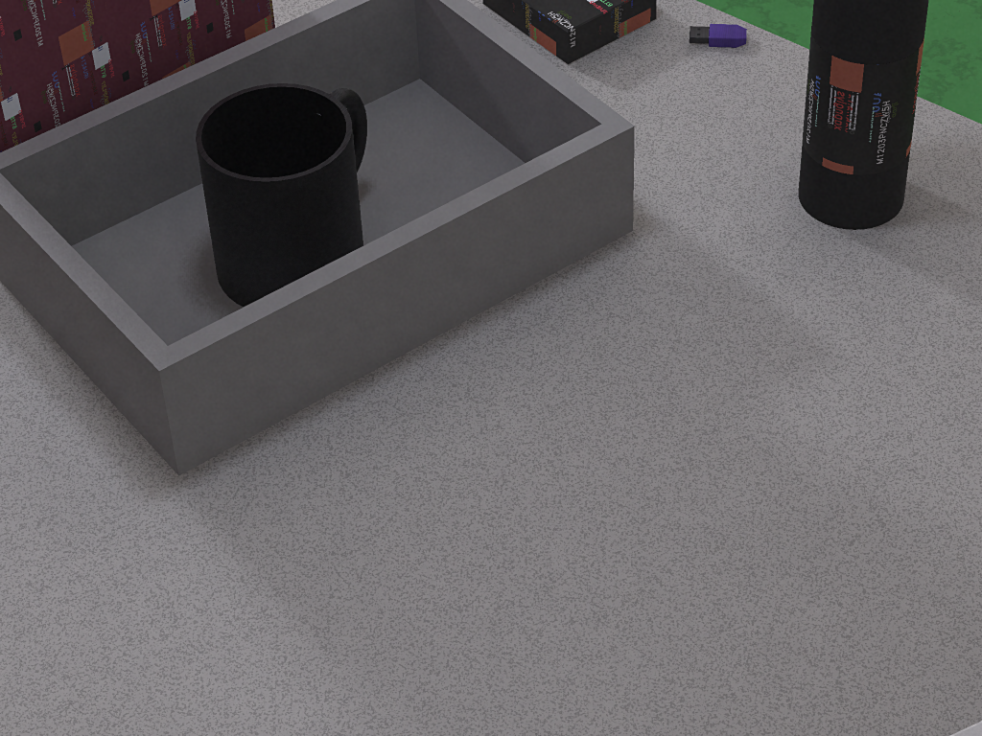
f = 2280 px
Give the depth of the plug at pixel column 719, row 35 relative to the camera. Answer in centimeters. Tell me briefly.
I'd estimate 140.0 cm.
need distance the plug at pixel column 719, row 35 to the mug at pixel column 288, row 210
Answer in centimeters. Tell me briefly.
roughly 34.8 cm
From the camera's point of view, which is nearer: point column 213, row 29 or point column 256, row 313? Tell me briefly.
Point column 256, row 313, it seems.
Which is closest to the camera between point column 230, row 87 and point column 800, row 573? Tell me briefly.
It looks like point column 800, row 573 is nearer.
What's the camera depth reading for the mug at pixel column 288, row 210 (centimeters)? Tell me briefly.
It's 118.7 cm away.
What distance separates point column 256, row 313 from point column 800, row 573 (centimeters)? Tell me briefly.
Roughly 29.7 cm in a straight line.
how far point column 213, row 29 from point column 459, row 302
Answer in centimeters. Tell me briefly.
It comes to 23.5 cm.
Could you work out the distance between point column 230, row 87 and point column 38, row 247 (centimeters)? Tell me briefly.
Around 17.2 cm.
